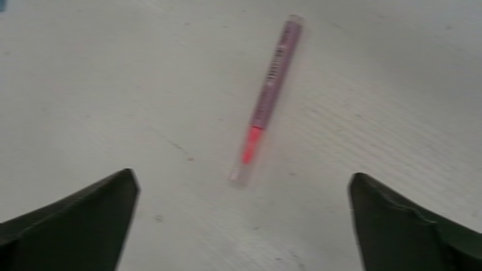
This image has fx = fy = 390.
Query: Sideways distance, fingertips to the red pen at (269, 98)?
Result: 13 millimeters to the right
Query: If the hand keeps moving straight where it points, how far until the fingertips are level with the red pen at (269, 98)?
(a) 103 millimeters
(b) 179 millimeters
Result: (a)
